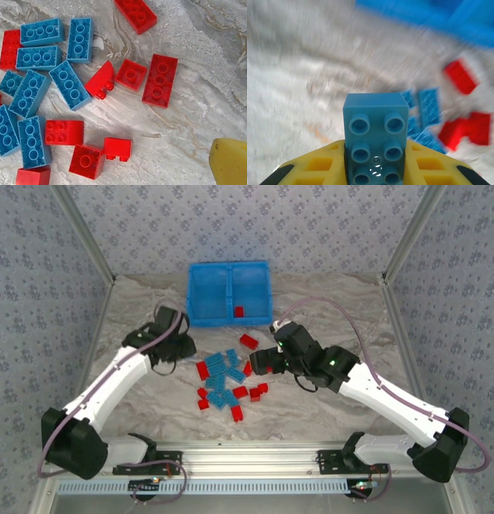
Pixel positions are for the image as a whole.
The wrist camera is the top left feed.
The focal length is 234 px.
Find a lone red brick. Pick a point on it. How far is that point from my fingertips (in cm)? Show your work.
Where the fingertips would meet: pixel (95, 151), depth ≈ 9.3 cm
Lone red brick: pixel (135, 10), depth ≈ 32.9 cm
Forward = object depth − fingertip depth = 32.9 − 9.3 = 23.6 cm
Right of the fingertips ≈ 5.9 cm
Down from the fingertips ≈ -11.0 cm
Straight-line distance = √(forward² + right² + down²) = √(23.6² + 5.9² + (-11.0)²) = 26.7 cm
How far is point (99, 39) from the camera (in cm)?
35.1
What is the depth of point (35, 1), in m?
0.398
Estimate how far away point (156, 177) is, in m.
0.279
